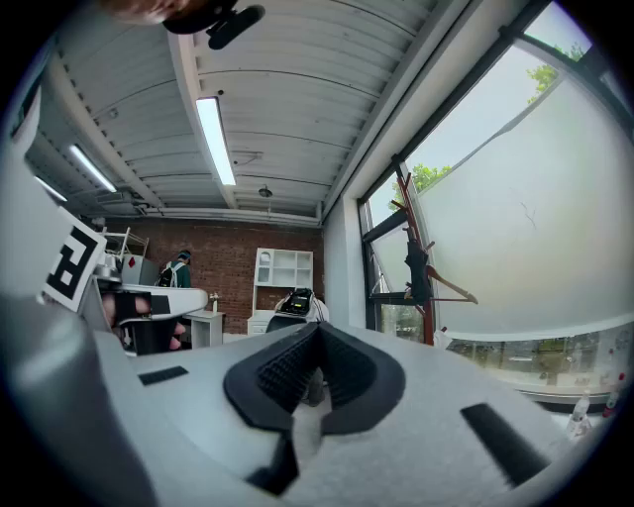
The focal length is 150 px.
What's the camera depth reading for the umbrella at pixel column 416, row 268? 0.52 meters
Tell me if the coat stand at pixel column 411, row 229 is farther away than point column 222, row 171. (Y/N) N
So how far away from us is point column 441, row 221 in this picture? 1.00 meters
Find the real distance, not the image one, between the umbrella at pixel column 416, row 268 and point column 441, row 221. 0.83 meters
Which of these is closer to the viewer: point column 327, row 140 or point column 247, row 196? point column 327, row 140
Let me check the distance from the coat stand at pixel column 411, row 229 to point column 219, row 270. 2.96 meters
Checking: how far is point column 219, row 270 from my camera right now? 2.47 meters
